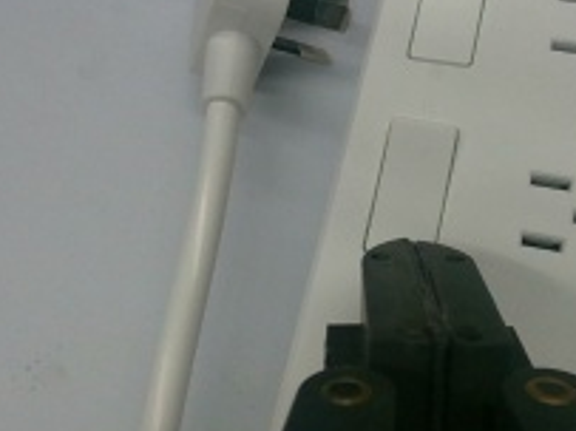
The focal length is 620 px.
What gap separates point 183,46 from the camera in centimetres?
17.6

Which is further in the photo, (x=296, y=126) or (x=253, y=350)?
(x=296, y=126)

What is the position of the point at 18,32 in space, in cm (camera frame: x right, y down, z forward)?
(-7.6, -5.2, 18.8)

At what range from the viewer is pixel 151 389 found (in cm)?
11.5

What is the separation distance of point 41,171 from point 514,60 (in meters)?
0.12

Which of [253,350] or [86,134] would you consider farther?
[86,134]

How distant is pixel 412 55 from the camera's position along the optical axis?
0.439 ft

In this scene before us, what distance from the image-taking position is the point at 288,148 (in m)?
0.16

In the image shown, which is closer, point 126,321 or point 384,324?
point 384,324

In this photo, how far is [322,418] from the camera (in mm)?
66

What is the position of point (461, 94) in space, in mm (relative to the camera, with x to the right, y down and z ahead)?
(36, -25, 128)

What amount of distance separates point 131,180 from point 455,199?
85 mm

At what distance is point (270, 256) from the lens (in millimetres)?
147

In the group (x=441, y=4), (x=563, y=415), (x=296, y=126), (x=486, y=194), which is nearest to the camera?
(x=563, y=415)

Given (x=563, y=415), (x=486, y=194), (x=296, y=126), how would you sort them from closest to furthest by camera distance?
(x=563, y=415), (x=486, y=194), (x=296, y=126)

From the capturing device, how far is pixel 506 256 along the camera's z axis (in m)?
0.11

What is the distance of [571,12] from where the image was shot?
131 mm

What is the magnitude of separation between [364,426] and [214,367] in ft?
0.26

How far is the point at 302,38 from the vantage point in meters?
0.17

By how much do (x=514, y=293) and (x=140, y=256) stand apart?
3.52 inches

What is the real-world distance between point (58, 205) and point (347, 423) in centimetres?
12.0

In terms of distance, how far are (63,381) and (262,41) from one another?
0.294ft

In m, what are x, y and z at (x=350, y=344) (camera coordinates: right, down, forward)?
(0.009, 0.018, 0.086)
